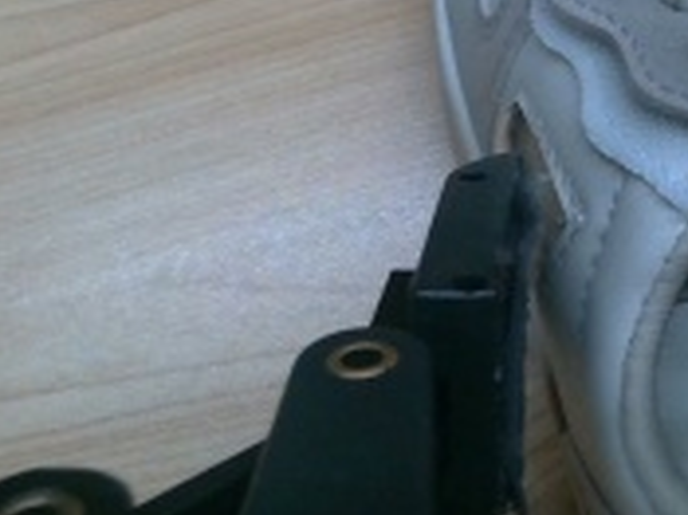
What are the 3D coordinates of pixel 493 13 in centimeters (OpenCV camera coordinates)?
(1.9, -3.2, 10.9)

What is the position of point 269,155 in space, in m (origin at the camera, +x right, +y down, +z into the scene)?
(-0.013, -0.019, 0.165)

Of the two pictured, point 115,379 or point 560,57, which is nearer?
point 560,57

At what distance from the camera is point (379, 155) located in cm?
16.1

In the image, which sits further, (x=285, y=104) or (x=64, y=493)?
(x=285, y=104)

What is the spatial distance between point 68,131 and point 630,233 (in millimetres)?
126

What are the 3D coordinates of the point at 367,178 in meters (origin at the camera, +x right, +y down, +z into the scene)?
(0.005, -0.015, 0.160)

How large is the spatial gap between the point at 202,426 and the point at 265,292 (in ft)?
0.079

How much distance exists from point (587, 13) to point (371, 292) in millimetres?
80

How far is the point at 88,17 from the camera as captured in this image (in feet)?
0.592

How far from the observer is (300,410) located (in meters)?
0.067

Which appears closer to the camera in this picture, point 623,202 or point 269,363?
point 623,202

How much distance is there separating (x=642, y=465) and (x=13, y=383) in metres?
0.117

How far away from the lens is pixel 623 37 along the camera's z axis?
8.0cm

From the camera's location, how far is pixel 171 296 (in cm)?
16.0

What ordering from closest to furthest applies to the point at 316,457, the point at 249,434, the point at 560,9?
the point at 316,457 < the point at 560,9 < the point at 249,434

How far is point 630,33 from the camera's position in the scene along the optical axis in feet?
0.261

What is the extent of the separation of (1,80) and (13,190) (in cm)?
2.4

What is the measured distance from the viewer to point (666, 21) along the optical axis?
0.258ft

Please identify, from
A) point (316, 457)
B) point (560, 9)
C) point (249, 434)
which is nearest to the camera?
point (316, 457)

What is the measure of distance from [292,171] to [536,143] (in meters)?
0.080

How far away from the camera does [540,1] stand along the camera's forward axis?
0.295ft

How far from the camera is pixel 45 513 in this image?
65mm
